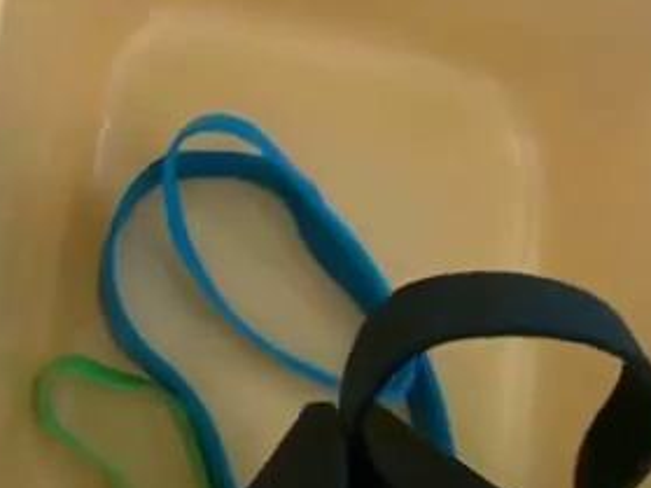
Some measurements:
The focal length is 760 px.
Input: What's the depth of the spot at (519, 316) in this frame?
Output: around 0.101 metres
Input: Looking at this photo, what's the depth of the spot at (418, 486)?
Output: around 0.077 metres
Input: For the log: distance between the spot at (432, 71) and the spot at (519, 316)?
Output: around 0.107 metres
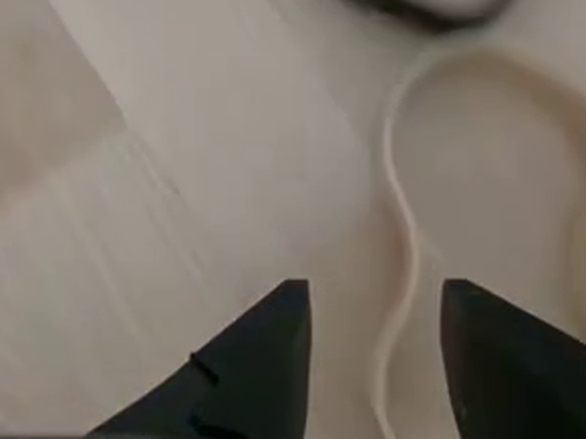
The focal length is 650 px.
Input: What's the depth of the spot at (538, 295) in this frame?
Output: around 0.158 metres
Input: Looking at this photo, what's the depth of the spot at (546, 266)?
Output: around 0.158 metres
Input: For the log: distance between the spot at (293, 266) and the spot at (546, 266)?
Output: around 0.062 metres
